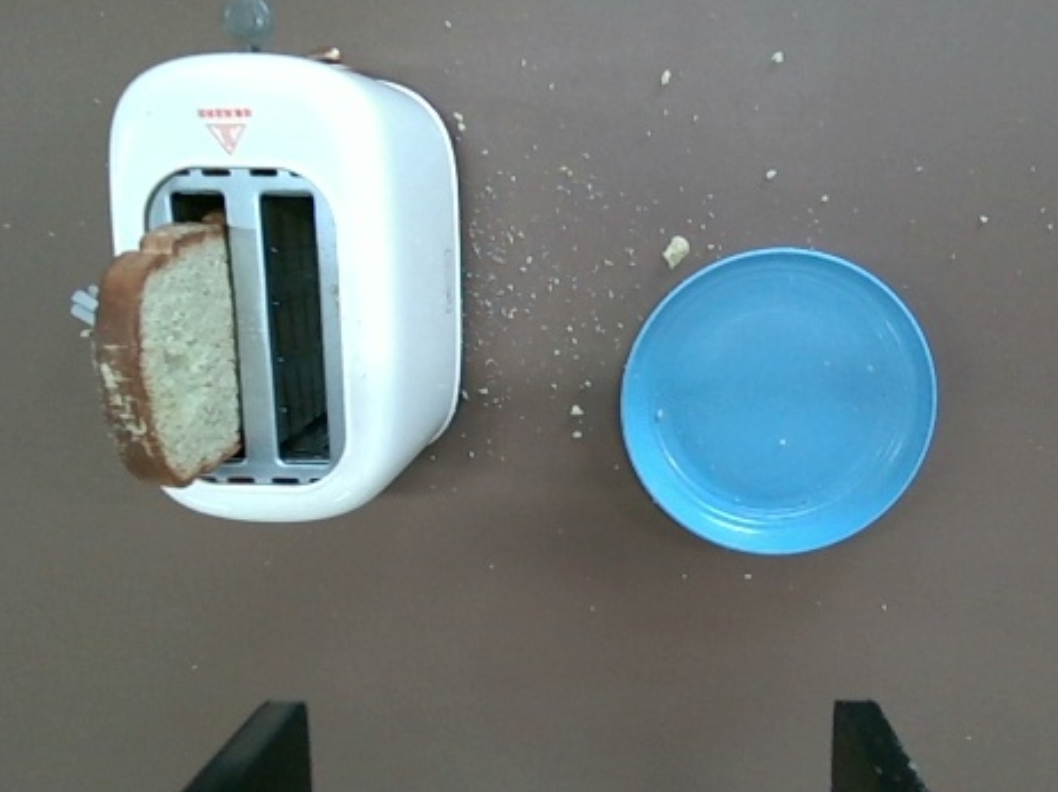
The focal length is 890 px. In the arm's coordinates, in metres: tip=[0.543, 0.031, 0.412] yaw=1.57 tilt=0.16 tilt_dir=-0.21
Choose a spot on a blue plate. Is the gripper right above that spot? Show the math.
Blue plate: at (777, 376)
Where the gripper would land: (635, 326)
Gap right in the image ≈ 0.090 m
Gap up in the image ≈ -0.033 m
Image right, in the arm's axes = (cos(yaw), sin(yaw)) = (cos(1.57), sin(1.57)) = (0.001, 1.000)
Image up, in the arm's axes = (-sin(yaw), cos(yaw)) = (-1.000, 0.001)
Move = gap right × image right + gap up × image up = 0.090 × (0.001, 1.000) + (-0.033) × (-1.000, 0.001) = (0.033, 0.090) m
Goal = tip + move = (0.543, 0.031) + (0.033, 0.090) = (0.576, 0.121) m
Distance to move = √(0.033² + 0.090²) = 0.096 m
Lined up (within 0.02 m)? 0.096 ≥ 0.02, so no
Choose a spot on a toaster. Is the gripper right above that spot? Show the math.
Toaster: at (326, 163)
Where the gripper would land: (635, 326)
Gap right in the image ≈ -0.132 m
Gap up in the image ≈ 0.104 m
Image right, in the arm's axes = (cos(yaw), sin(yaw)) = (cos(1.57), sin(1.57)) = (0.001, 1.000)
Image up, in the arm's axes = (-sin(yaw), cos(yaw)) = (-1.000, 0.001)
Move = gap right × image right + gap up × image up = -0.132 × (0.001, 1.000) + 0.104 × (-1.000, 0.001) = (-0.104, -0.132) m
Goal = tip + move = (0.543, 0.031) + (-0.104, -0.132) = (0.439, -0.101) m
Distance to move = √((-0.104)² + (-0.132)²) = 0.168 m
Lined up (within 0.02 m)? 0.168 ≥ 0.02, so no
